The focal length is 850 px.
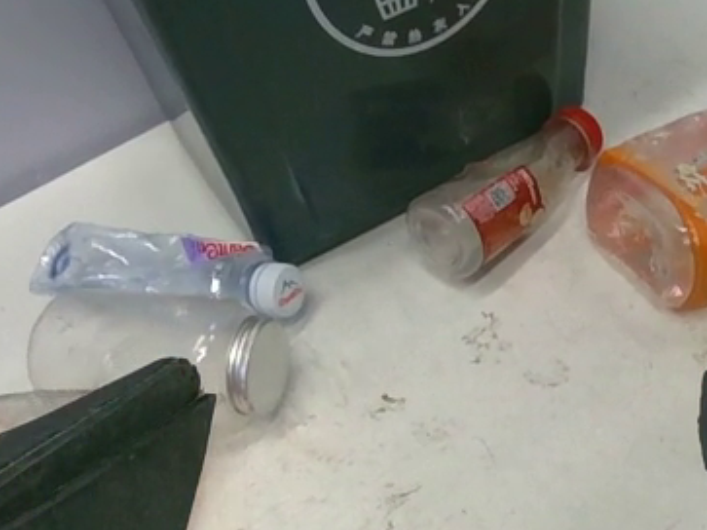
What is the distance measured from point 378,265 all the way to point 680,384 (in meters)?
0.21

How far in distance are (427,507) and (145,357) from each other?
0.550 feet

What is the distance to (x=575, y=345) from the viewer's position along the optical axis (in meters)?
0.47

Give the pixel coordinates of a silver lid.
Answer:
(258, 367)

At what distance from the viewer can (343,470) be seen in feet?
1.50

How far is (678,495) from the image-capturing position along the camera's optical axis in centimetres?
40.0

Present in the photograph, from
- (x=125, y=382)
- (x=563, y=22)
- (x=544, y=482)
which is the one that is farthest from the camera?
(x=563, y=22)

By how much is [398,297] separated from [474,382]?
84mm

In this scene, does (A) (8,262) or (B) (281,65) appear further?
(A) (8,262)

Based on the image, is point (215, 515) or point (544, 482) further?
point (215, 515)

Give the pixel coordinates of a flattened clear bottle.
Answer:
(166, 262)

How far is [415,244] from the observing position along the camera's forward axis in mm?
557

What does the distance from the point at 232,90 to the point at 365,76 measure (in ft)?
0.25

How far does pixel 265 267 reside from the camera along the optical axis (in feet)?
1.69

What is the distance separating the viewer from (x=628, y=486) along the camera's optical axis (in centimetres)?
41.0

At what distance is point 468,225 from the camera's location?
0.48 metres

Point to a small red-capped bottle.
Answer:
[503,195]

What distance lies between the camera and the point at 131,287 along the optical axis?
1.795 ft

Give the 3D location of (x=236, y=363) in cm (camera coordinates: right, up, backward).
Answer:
(-5.9, -5.1, -45.0)

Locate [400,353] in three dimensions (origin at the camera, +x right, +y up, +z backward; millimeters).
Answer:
(29, -53, -500)
